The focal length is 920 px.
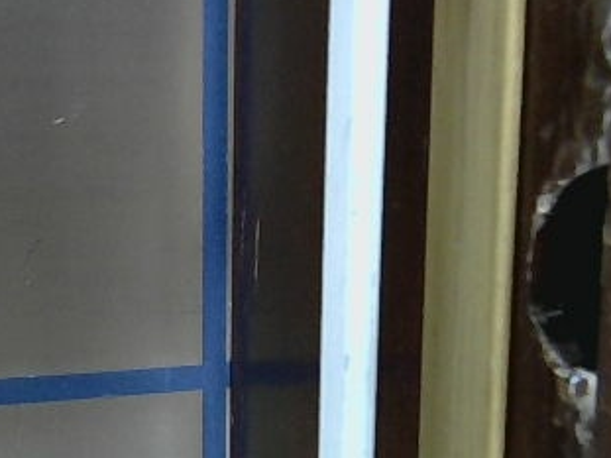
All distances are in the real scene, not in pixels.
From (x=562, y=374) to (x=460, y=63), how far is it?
2.73 inches

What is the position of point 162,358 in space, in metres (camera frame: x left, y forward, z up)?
(0.055, 0.349, -0.050)

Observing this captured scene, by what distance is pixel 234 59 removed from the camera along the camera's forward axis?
349mm

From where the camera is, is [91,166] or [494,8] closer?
[494,8]

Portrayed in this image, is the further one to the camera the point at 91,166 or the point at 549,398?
the point at 91,166

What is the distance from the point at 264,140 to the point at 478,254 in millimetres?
140

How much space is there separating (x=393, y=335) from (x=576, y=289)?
0.188ft

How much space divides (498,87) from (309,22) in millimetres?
105

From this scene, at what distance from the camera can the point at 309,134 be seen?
0.944ft

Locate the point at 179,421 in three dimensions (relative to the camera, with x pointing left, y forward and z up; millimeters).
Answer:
(49, 354, -76)

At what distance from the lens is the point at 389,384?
8.97 inches

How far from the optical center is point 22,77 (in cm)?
32.2

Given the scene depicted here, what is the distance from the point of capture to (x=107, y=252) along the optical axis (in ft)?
1.109

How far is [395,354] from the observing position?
22.5 cm

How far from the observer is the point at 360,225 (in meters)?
0.190

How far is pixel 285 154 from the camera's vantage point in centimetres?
30.6

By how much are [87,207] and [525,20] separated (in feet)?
0.631

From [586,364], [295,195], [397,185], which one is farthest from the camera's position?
[295,195]

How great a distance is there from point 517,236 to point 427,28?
0.054 meters

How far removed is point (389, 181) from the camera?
22.8cm

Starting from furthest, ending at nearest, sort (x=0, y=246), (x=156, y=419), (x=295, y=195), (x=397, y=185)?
(x=156, y=419) > (x=0, y=246) > (x=295, y=195) > (x=397, y=185)

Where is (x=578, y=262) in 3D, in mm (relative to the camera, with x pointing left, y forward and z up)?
(-52, 179, -7)

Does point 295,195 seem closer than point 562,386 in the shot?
No
